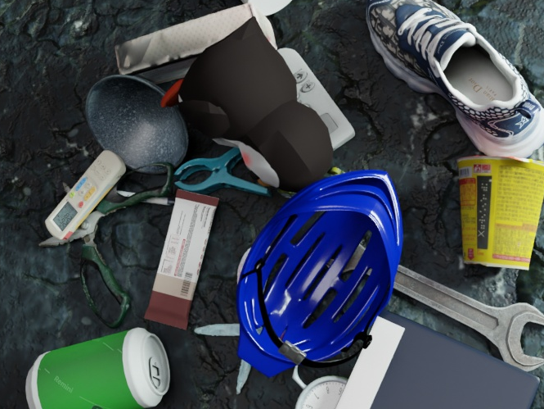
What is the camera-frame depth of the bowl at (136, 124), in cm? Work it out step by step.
Edge pixels: (88, 125), (186, 125)
Actual size across the view ≈ 12.0 cm
Size in the image = 186 − 88 = 98 px
Focal length ≈ 750 px
Depth = focal length × actual size ÷ size in the image = 750 × 12.0 ÷ 98 = 91.8 cm
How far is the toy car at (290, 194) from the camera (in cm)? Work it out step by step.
Edge pixels: (280, 195), (343, 170)
Actual size across the view ≈ 8.0 cm
Size in the image = √((343 − 280)² + (195 − 170)²) = 68 px
Depth = focal length × actual size ÷ size in the image = 750 × 8.0 ÷ 68 = 88.2 cm
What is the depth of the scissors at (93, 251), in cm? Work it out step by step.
Edge pixels: (55, 246), (160, 163)
Actual size across the view ≈ 16.3 cm
Size in the image = √((160 − 55)² + (246 − 163)²) = 134 px
Depth = focal length × actual size ÷ size in the image = 750 × 16.3 ÷ 134 = 91.2 cm
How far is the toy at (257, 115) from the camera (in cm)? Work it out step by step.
Edge pixels: (204, 49), (304, 187)
Actual size across the view ≈ 18.9 cm
Size in the image = √((304 − 204)² + (187 − 49)²) = 170 px
Depth = focal length × actual size ÷ size in the image = 750 × 18.9 ÷ 170 = 83.4 cm
